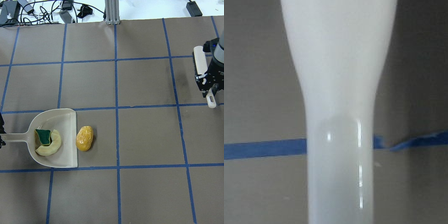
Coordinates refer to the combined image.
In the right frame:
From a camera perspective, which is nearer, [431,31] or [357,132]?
[357,132]

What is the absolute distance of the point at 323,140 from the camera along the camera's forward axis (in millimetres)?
135

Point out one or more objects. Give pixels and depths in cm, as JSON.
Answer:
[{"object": "white brush", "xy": [338, 92], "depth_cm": 13.2}]

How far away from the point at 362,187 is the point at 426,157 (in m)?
0.124

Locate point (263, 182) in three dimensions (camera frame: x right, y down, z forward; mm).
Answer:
(-46, 45, 246)

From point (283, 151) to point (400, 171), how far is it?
7.6cm

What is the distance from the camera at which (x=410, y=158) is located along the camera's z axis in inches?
9.88

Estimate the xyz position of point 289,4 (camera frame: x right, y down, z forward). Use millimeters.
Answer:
(-16, -36, 131)

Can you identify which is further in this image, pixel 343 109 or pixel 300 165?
pixel 300 165

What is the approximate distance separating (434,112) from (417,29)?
52mm

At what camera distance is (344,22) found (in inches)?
5.01

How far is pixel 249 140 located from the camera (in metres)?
0.238

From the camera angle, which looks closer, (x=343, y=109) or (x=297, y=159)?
(x=343, y=109)

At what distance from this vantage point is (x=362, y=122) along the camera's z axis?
137mm

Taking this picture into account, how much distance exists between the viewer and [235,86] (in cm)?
22.8

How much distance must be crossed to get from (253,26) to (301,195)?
0.361 ft

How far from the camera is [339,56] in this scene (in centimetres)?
13.0

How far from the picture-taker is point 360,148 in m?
0.136
